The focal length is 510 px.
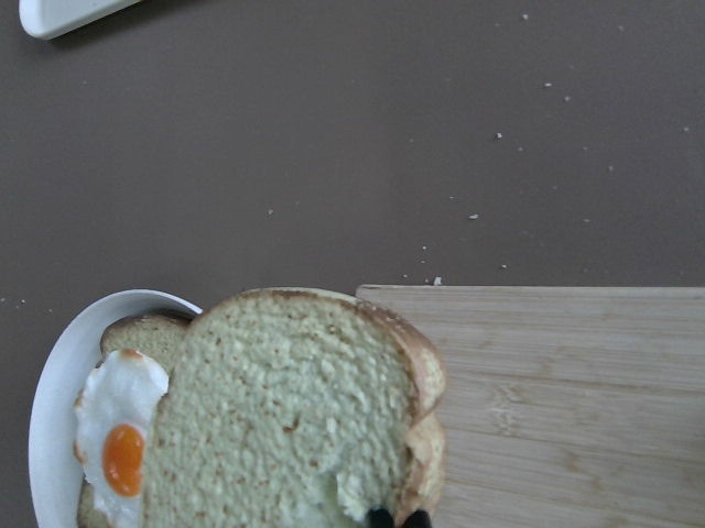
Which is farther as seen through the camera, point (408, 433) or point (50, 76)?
point (50, 76)

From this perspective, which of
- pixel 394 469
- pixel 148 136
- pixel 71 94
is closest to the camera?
pixel 394 469

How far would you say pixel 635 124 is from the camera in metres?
0.221

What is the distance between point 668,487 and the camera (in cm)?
19.0

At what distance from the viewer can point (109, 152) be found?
37.1cm

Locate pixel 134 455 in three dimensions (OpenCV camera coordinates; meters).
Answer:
(-0.123, 0.109, 0.286)

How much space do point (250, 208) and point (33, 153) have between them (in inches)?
9.00

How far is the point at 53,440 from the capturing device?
34.7cm

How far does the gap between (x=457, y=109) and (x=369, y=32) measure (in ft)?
0.235

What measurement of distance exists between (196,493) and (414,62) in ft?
0.746

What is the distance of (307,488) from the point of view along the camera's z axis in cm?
11.8

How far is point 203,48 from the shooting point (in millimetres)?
338

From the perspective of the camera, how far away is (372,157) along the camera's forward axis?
27.6 centimetres

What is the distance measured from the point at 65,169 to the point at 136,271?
0.374 feet

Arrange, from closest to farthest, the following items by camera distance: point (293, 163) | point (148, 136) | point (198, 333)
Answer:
point (198, 333) < point (293, 163) < point (148, 136)

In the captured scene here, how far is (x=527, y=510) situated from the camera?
0.208 m

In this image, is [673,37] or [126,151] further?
[126,151]

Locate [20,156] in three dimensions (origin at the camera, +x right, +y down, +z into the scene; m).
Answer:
(-0.276, -0.088, 0.420)

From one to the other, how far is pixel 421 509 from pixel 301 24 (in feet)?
0.910

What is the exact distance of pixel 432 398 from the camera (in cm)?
11.9

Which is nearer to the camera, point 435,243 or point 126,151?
point 435,243

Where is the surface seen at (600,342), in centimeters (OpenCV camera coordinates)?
(9.9, 3.2, 20.4)

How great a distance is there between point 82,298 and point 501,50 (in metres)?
0.325
